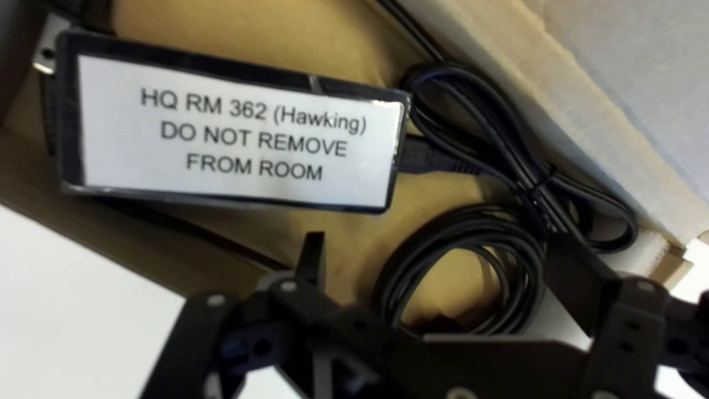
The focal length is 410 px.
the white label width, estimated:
37 millimetres.
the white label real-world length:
101 millimetres.
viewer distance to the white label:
131 millimetres.
